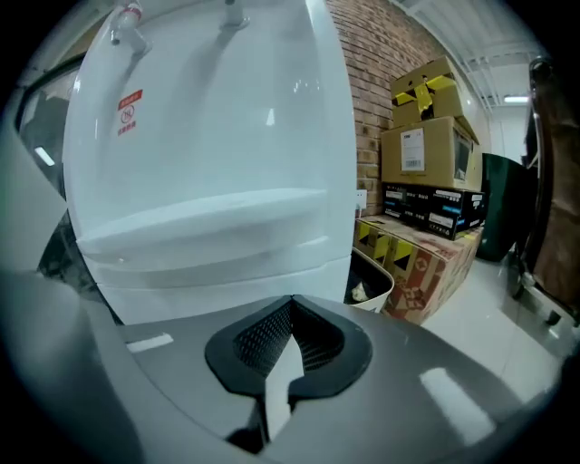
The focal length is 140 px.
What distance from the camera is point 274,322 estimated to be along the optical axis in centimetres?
8.0

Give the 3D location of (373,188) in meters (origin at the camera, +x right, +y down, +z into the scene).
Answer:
(0.379, -0.187, 0.561)

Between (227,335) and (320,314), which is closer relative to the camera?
(227,335)

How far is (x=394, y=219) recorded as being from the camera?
506mm

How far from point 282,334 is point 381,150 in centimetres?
75.0

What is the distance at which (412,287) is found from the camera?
28.2 centimetres

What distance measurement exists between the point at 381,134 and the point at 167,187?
0.76m

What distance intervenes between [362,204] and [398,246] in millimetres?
292

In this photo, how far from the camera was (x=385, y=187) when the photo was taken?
54.9 cm

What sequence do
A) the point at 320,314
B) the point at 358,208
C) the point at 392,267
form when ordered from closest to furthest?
the point at 320,314
the point at 392,267
the point at 358,208

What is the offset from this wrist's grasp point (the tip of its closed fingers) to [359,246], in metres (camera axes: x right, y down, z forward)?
(0.270, 0.015, 0.390)

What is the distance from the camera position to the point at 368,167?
0.53 metres

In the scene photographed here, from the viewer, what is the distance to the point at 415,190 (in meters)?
0.41

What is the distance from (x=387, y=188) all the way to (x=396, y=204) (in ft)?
0.29

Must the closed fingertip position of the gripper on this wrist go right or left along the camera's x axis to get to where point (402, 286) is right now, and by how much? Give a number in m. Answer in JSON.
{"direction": "right", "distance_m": 0.328}

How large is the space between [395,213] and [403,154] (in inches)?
9.86

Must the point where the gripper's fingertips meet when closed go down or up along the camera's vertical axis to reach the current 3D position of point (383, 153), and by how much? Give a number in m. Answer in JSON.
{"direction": "up", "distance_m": 0.390}

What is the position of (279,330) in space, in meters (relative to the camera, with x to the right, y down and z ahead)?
(-0.009, 0.074, 0.086)

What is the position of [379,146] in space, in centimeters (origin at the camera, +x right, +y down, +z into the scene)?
(40.5, -38.5, 51.0)

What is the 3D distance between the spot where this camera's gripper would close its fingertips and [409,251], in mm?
373

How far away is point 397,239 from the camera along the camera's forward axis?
33.2cm

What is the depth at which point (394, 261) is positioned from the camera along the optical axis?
342mm

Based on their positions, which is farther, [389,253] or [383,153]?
[383,153]

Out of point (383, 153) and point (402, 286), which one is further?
point (383, 153)

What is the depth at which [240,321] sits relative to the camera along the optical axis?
64 mm

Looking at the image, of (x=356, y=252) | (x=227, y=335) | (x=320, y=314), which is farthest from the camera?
(x=356, y=252)

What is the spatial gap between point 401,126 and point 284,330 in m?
0.72
